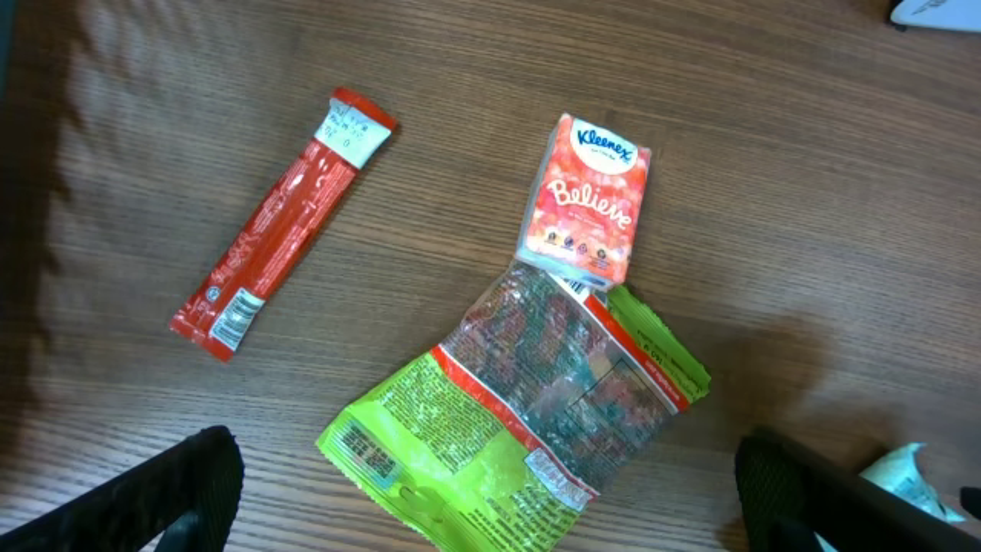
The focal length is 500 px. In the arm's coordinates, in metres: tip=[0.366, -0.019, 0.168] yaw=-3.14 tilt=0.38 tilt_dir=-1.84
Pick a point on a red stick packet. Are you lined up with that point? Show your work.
Red stick packet: at (212, 319)
Spot straight below the gripper: (455, 310)
Gap right in the image ≈ -0.123 m
Gap up in the image ≈ -0.004 m
Image right, in the arm's axes = (cos(yaw), sin(yaw)) = (cos(-3.14), sin(-3.14)) = (-1.000, -0.002)
Image up, in the arm's axes = (-sin(yaw), cos(yaw)) = (0.002, -1.000)
Move = gap right × image right + gap up × image up = -0.123 × (-1.000, -0.002) + (-0.004) × (0.002, -1.000) = (0.123, 0.004) m
New position = tip + move = (0.366, -0.019) + (0.123, 0.004) = (0.489, -0.015) m
Length of the move = √(0.123² + 0.004²) = 0.123 m
Lined up (within 0.02 m)? 0.123 ≥ 0.02, so no
